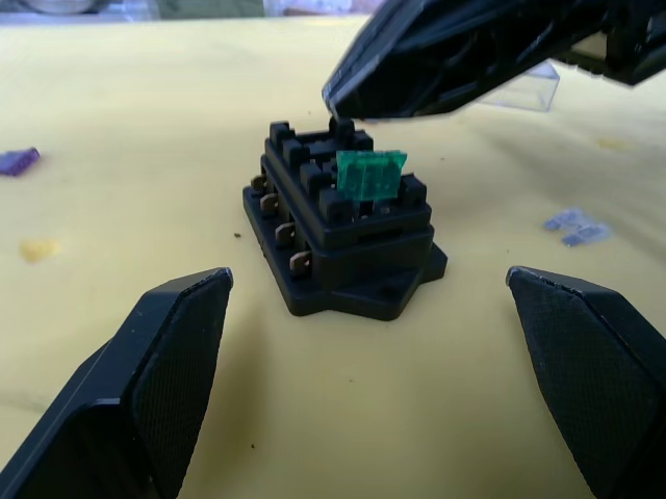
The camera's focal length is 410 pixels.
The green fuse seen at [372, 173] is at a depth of 11 centimetres.
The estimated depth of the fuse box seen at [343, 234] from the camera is 11 centimetres.
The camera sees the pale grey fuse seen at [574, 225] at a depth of 16 centimetres.
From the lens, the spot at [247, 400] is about 10 centimetres away.
